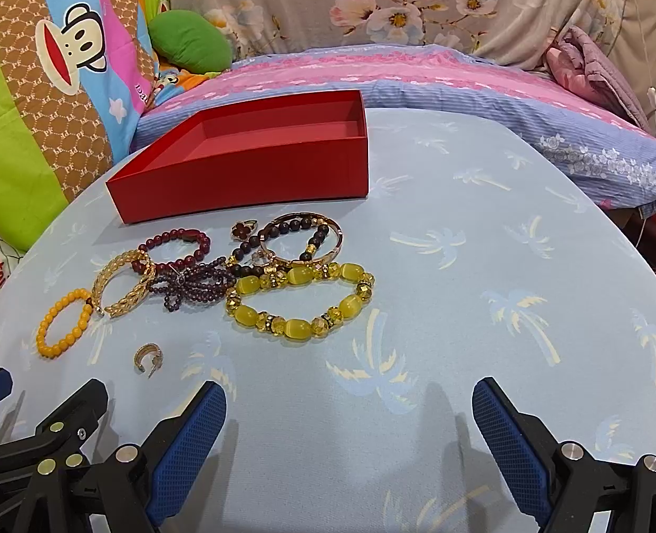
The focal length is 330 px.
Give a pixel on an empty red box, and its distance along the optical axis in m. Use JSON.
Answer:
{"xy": [243, 185], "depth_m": 0.253}

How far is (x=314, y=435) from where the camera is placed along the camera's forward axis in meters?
0.123

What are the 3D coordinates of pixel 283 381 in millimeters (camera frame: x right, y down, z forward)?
(-21, 53, 145)

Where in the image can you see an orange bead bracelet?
[65,320]

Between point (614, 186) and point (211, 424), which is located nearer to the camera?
point (211, 424)

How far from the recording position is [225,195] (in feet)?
0.850

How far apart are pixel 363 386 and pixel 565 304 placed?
0.432ft

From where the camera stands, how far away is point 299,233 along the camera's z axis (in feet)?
0.764

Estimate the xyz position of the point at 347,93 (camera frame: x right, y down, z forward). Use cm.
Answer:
(2.4, -24.0, 40.8)

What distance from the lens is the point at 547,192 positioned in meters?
0.256

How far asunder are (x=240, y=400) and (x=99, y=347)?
0.113m

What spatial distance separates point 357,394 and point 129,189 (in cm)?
26.0

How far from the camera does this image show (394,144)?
1.149 feet

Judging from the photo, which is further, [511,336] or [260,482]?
[511,336]

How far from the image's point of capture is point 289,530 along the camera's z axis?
0.092m

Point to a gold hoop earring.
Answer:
(147,357)

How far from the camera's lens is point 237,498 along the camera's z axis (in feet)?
0.338

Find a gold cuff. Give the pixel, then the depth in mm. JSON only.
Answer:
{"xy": [125, 284], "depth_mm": 213}

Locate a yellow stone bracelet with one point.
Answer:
(300, 298)

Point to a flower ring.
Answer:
(243, 230)

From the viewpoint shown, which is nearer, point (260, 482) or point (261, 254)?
point (260, 482)

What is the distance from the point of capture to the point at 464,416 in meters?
0.120

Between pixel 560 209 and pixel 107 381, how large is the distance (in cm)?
36.3
